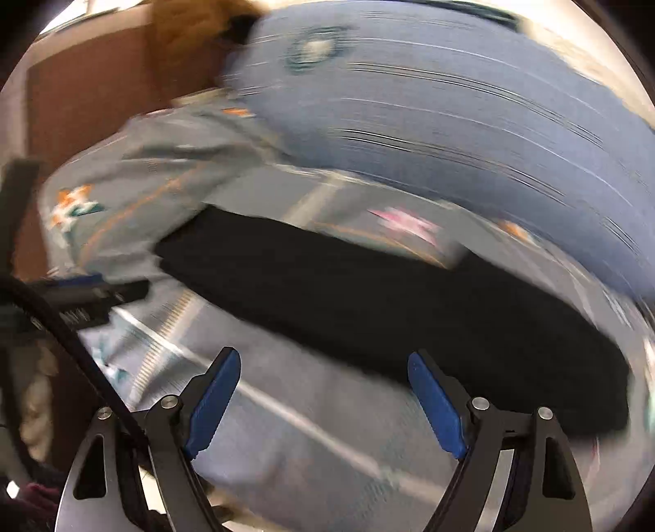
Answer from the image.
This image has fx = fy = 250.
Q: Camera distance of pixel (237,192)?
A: 15.3 inches
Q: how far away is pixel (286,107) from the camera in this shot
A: 17.8 inches
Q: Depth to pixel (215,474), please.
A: 5.3 inches
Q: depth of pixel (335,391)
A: 6.8 inches
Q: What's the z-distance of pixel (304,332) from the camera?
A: 7.4 inches
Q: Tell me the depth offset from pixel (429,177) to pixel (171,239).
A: -6.5 inches
